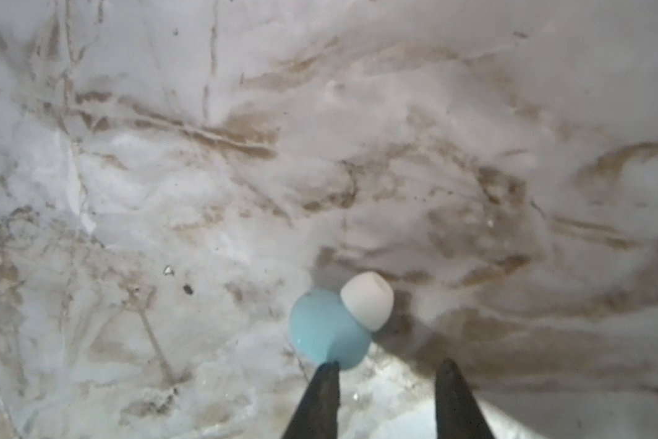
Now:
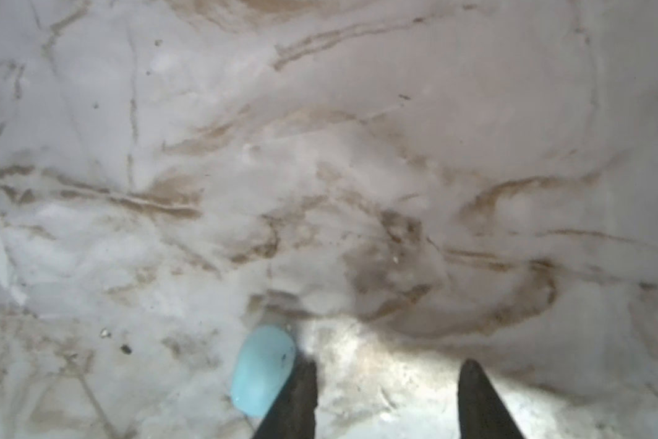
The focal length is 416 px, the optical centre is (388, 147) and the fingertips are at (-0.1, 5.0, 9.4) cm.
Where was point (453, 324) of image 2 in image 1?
[553, 304]
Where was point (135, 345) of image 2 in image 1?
[197, 286]
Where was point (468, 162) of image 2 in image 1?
[592, 116]
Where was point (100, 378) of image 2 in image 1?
[160, 316]
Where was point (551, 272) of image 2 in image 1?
out of view
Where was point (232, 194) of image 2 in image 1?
[311, 135]
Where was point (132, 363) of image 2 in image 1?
[193, 305]
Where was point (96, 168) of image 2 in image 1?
[171, 98]
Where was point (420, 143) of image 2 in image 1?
[534, 90]
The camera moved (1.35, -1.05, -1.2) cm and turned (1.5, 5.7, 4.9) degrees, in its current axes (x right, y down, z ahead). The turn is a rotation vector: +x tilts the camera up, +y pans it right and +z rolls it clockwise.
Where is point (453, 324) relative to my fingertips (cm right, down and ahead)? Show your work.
In image 1: (553, 304)
Lens distortion: small
Without the rotation = (553, 304) rotated by (-1.5, -5.7, -4.9) degrees = (521, 298)
Parallax in x = 521 - 453 = 68 px
Pixels from centre = 521 - 388 = 133 px
Depth = (focal length * move right - pixels from centre * move ahead) / parallax = (416 * 1.35 - 133 * (-1.2)) / 68 = (561.6 - (-159.6)) / 68 = 721.2 / 68 = 10.6 cm
Right of the camera ≈ 1.7 cm
Down from the camera ≈ 4.2 cm
From the fingertips = (right, down, depth) - fingertips = (1.7, 4.2, 10.6) - (-0.1, 5.0, 9.4) = (1.8, -0.8, 1.2) cm
Is that point where the fingertips would close? maybe
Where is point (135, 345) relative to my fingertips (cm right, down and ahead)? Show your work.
In image 1: (197, 286)
Lens distortion: small
Without the rotation = (197, 286) rotated by (-1.5, -5.7, -4.9) degrees = (156, 325)
Parallax in x = 156 - 135 = 21 px
Pixels from centre = 156 - 388 = -232 px
Depth = (focal length * move right - pixels from centre * move ahead) / parallax = (416 * 1.35 - (-232) * (-1.2)) / 21 = (561.6 - 278.4) / 21 = 283.2 / 21 = 13.5 cm
Right of the camera ≈ -8.2 cm
Down from the camera ≈ 6.0 cm
From the fingertips = (right, down, depth) - fingertips = (-8.2, 6.0, 13.5) - (-0.1, 5.0, 9.4) = (-8.1, 1.0, 4.1) cm
Is that point where the fingertips would close? no
